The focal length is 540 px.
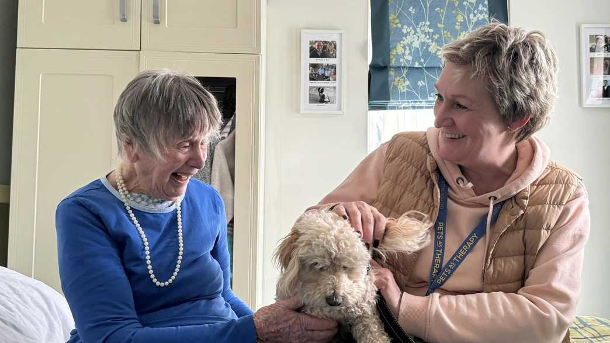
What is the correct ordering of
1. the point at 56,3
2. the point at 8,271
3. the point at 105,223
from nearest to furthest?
the point at 105,223 < the point at 8,271 < the point at 56,3

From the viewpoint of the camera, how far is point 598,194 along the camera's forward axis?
3.24 m

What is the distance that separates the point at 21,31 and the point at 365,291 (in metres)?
2.27

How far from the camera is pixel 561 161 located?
327 cm

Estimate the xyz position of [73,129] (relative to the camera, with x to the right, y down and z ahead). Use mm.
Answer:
(-1112, -202, 2576)

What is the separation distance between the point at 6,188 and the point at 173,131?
1770 mm

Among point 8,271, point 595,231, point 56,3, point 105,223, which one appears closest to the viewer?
point 105,223

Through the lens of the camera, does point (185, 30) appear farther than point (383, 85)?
No

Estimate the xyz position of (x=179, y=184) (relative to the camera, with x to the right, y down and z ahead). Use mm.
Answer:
(-307, 31, 1308)

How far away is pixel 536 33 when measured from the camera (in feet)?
4.38

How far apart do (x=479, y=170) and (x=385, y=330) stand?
52cm

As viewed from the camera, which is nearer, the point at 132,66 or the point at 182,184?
the point at 182,184

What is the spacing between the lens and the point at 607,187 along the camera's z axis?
10.6 ft

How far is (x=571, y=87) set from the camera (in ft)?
10.7

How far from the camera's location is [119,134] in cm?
128

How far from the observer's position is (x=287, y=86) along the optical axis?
3.19 metres

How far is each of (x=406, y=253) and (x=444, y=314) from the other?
164mm

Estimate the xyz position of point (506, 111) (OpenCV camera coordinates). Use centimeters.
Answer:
(50, -15, 132)

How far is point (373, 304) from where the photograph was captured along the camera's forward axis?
1.12 m

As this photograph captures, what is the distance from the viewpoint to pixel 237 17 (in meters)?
2.61

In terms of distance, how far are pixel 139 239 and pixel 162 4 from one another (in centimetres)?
167

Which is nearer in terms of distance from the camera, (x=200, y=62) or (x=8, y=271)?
(x=8, y=271)

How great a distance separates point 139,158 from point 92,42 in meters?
1.56
